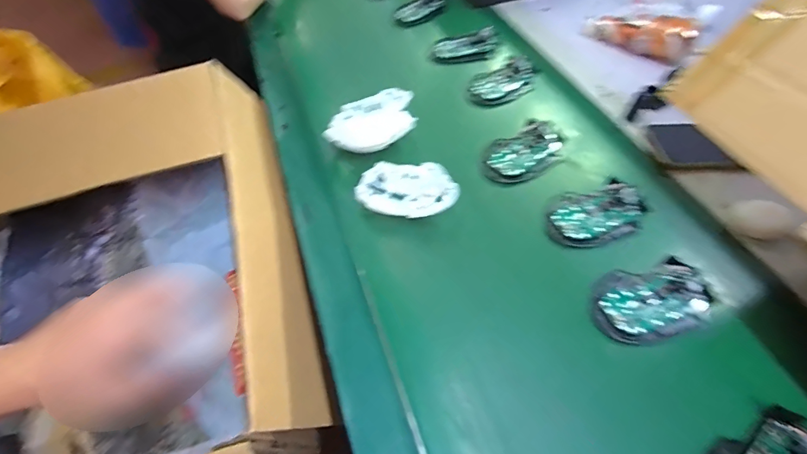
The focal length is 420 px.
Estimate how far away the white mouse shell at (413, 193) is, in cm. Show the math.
Endpoints: (354, 189), (459, 191)
True size ≈ 12.5 cm
Size in pixels = sqrt((459 - 354)^2 + (191 - 189)^2) = 105 px
Distance = focal length * true size / size in pixels = 420 * 12.5 / 105 = 50.0 cm
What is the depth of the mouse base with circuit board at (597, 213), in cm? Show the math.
Endpoints: (546, 231), (644, 199)
True size ≈ 11.6 cm
Size in pixels = sqrt((644 - 546)^2 + (231 - 199)^2) = 103 px
Distance = focal length * true size / size in pixels = 420 * 11.6 / 103 = 47.3 cm
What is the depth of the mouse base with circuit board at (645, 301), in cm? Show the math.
Endpoints: (591, 318), (710, 287)
True size ≈ 11.8 cm
Size in pixels = sqrt((710 - 591)^2 + (318 - 287)^2) = 123 px
Distance = focal length * true size / size in pixels = 420 * 11.8 / 123 = 40.3 cm
